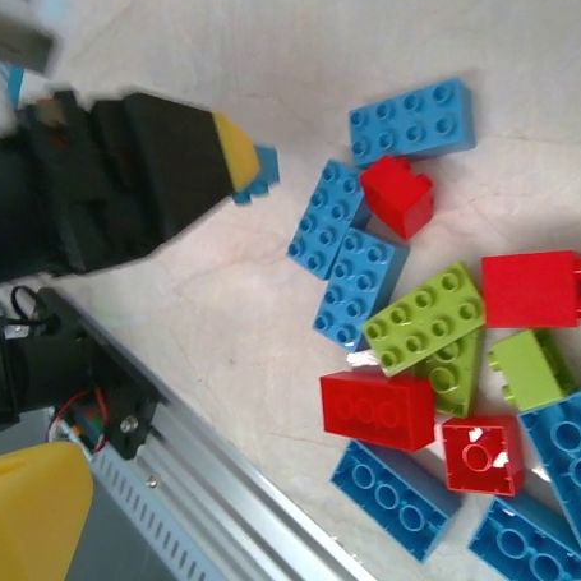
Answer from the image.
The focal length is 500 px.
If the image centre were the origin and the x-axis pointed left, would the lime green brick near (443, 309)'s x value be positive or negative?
negative
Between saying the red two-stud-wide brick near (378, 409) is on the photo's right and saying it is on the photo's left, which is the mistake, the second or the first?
the second
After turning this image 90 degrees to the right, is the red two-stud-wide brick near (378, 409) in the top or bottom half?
bottom
